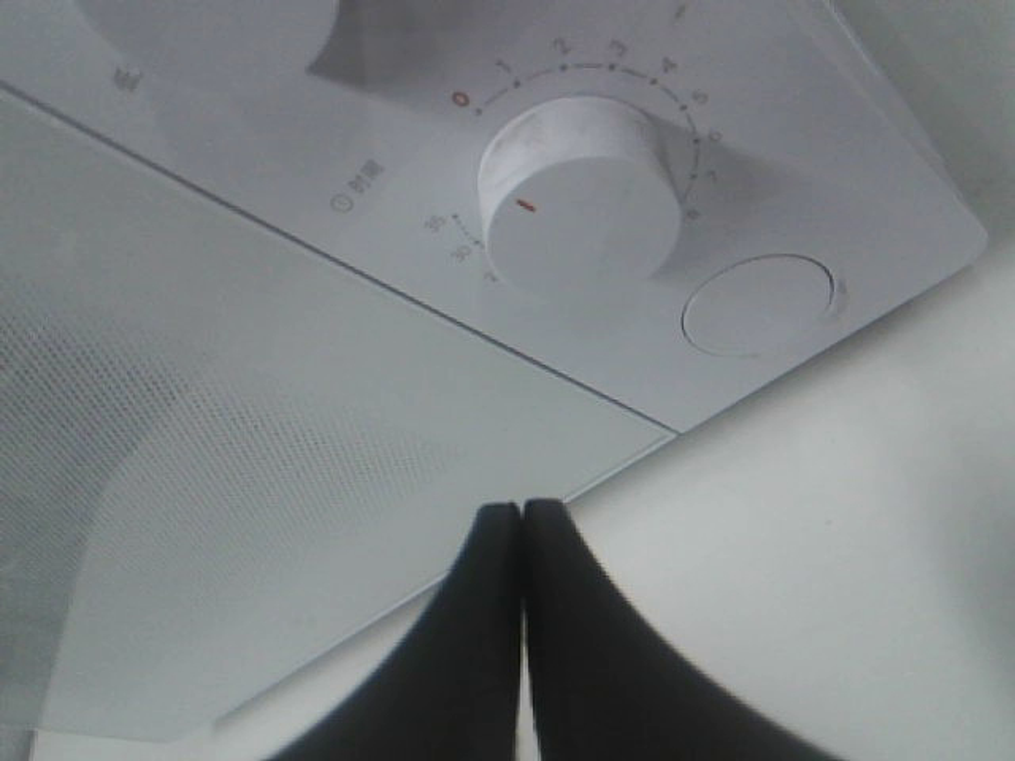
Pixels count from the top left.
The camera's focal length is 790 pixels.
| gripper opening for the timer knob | 3.4 centimetres |
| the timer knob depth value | 13.6 centimetres |
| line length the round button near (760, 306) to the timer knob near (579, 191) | 7.2 centimetres |
